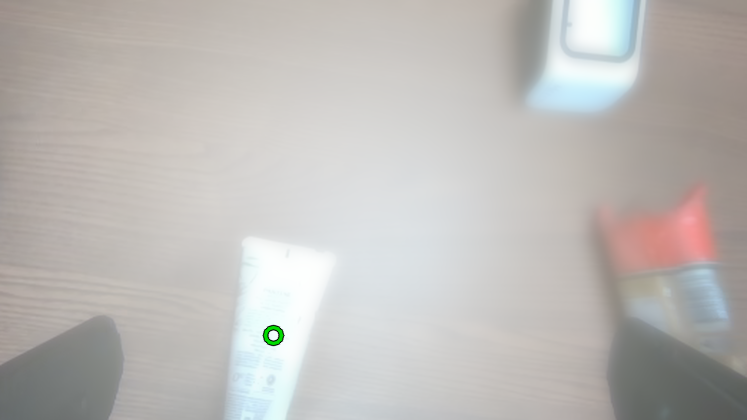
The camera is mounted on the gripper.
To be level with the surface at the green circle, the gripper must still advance 18.8 cm.
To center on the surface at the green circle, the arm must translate left.
